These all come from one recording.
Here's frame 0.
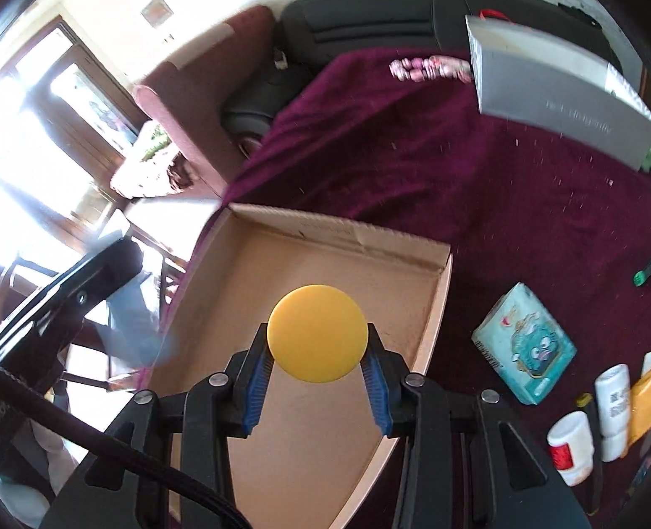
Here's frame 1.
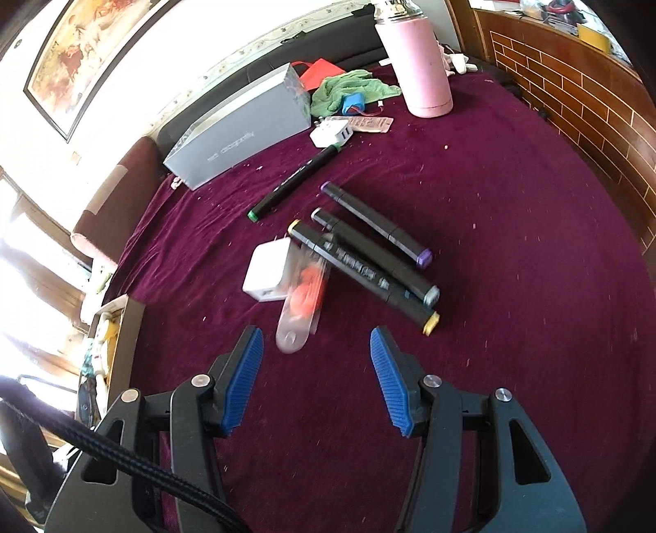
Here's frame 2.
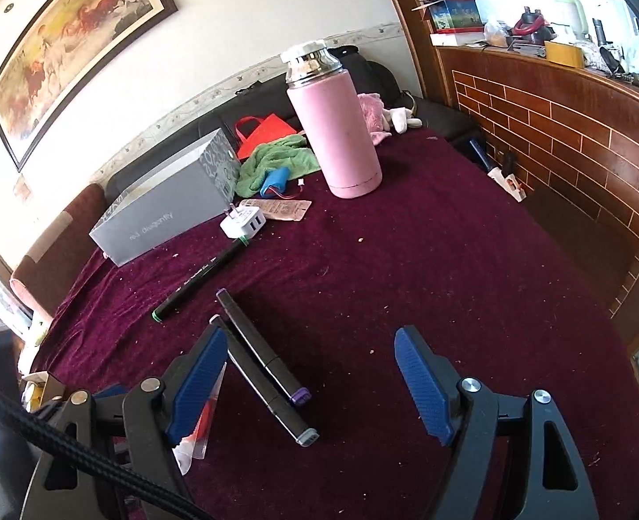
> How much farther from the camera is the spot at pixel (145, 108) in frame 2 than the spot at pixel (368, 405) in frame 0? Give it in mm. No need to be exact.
1058 millimeters.
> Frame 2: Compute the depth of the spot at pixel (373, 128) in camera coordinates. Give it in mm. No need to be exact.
About 361 millimeters.
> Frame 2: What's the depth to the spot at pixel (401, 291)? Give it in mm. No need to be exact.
About 198 millimeters.
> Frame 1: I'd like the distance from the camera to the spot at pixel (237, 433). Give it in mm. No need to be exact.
About 174 millimeters.
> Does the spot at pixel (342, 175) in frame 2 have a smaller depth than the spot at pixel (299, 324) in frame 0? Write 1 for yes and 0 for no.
0
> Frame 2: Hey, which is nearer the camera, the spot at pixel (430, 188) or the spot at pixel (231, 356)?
The spot at pixel (231, 356).
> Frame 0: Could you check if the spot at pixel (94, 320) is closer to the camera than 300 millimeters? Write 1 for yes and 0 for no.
0
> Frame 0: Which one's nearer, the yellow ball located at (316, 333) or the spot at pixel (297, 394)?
The yellow ball located at (316, 333).
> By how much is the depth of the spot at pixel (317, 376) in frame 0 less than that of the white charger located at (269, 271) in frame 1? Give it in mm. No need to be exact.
130 millimeters.
